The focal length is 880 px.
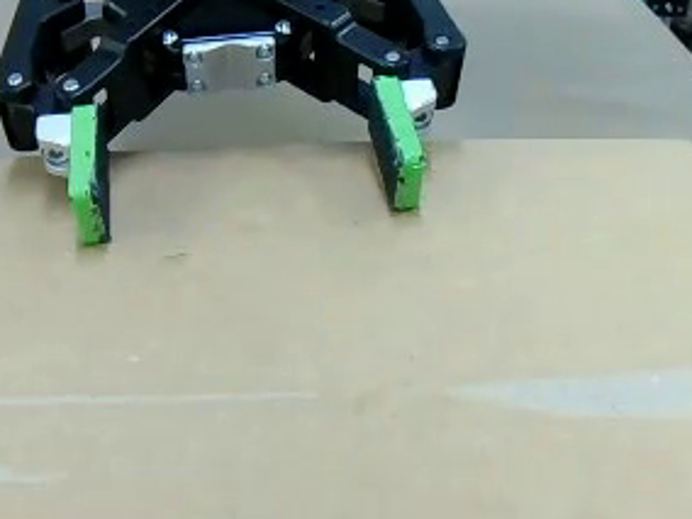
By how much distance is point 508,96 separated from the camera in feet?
1.831

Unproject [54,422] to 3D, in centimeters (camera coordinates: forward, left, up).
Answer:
(19.2, 6.7, -3.7)

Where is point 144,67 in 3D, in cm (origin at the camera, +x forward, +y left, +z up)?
(28.3, 6.6, 6.4)

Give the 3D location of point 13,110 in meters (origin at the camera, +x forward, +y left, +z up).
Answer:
(0.258, 0.103, 0.047)

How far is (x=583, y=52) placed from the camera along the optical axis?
62.2cm

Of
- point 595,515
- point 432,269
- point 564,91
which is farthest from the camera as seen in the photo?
point 564,91

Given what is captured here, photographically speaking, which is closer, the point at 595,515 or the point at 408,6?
the point at 595,515

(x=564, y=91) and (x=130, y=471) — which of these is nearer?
(x=130, y=471)

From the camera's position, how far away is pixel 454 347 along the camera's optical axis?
0.703 ft

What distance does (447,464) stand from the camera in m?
0.183

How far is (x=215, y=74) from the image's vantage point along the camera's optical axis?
295 mm

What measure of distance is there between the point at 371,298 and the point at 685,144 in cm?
14.6

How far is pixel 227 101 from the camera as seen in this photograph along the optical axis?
0.545m

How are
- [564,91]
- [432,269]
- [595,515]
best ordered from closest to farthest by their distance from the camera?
[595,515] < [432,269] < [564,91]

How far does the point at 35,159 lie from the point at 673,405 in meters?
0.218

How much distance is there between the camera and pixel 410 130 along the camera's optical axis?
0.261 m

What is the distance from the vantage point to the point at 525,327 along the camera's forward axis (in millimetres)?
220

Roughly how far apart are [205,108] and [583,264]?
34.6 cm

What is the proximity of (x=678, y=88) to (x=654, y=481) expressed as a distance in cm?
46.6

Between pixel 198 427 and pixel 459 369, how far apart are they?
6.3 cm

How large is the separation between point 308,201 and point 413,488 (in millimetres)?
114

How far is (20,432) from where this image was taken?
0.189 meters

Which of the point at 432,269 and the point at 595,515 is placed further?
the point at 432,269
